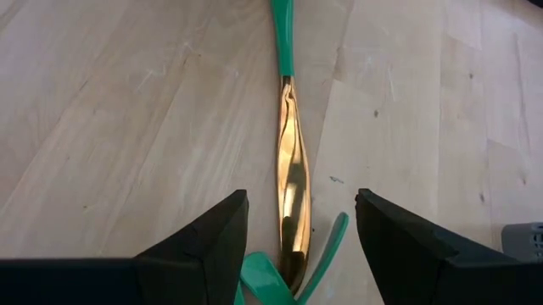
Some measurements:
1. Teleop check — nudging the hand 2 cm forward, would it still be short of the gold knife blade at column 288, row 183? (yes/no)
Yes
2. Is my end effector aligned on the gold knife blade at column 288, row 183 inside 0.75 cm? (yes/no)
No
